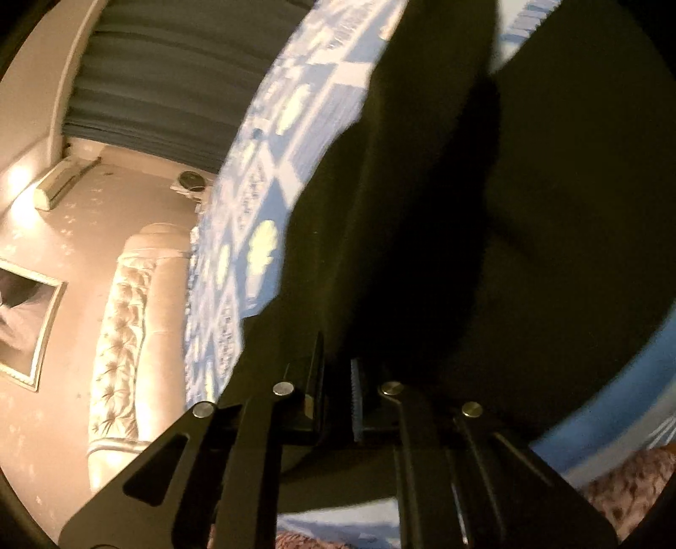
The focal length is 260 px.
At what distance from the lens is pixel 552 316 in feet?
0.25

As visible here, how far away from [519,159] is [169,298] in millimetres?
1636

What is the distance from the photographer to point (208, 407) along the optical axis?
6.6 cm

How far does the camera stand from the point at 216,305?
632mm

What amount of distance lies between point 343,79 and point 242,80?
8.824ft

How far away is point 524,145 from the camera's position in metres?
0.09

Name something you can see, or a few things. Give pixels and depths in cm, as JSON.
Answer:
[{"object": "tufted cream headboard", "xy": [123, 338], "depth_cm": 103.0}, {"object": "pants", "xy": [486, 254], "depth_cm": 10.9}]

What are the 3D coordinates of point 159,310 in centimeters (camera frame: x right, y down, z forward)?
(-102.0, 21.5, 122.2)

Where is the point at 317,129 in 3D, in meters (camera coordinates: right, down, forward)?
(-0.028, -0.193, 0.312)

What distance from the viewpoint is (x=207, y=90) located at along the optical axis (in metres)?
1.98

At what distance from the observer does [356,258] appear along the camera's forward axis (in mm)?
121

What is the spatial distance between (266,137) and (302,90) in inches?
6.84

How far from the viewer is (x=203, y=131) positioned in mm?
2302

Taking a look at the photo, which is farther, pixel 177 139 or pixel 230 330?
pixel 177 139

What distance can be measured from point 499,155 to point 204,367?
0.86 metres

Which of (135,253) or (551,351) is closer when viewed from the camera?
(551,351)

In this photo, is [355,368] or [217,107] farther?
[217,107]

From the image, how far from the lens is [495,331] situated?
9.9 cm
